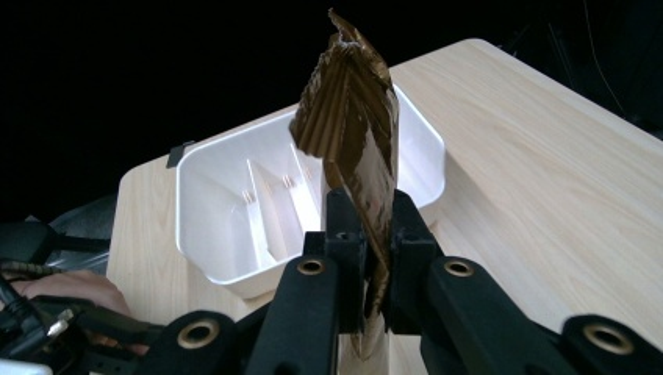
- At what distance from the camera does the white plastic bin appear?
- 401 millimeters
